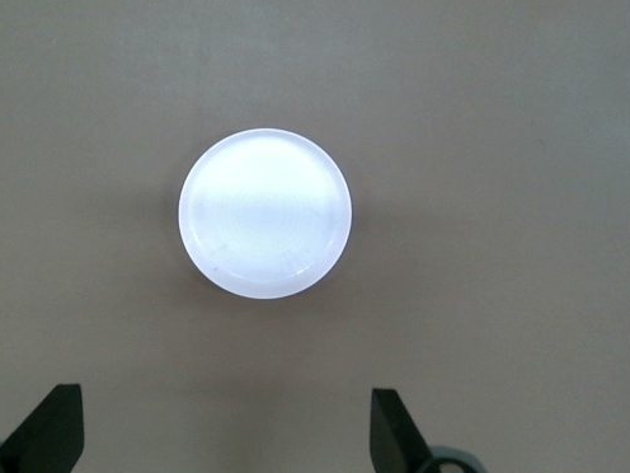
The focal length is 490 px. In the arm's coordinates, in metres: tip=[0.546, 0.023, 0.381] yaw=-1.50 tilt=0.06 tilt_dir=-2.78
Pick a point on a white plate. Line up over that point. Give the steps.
White plate: at (264, 205)
Where the gripper would land: (244, 216)
Error right in the picture ≈ 0.022 m
Error up in the picture ≈ 0.011 m
Picture right, in the arm's axes = (cos(yaw), sin(yaw)) = (cos(-1.50), sin(-1.50)) = (0.071, -0.997)
Picture up, in the arm's axes = (-sin(yaw), cos(yaw)) = (0.997, 0.071)
Move = error right * picture right + error up * picture up = 0.022 * (0.071, -0.997) + 0.011 * (0.997, 0.071) = (0.013, -0.021) m
Goal = tip + move = (0.546, 0.023) + (0.013, -0.021) = (0.559, 0.002) m
Distance to move = sqrt(0.013^2 + (-0.021)^2) = 0.025 m
Lined up before moving (within 0.02 m)? 0.025 >= 0.02, so no
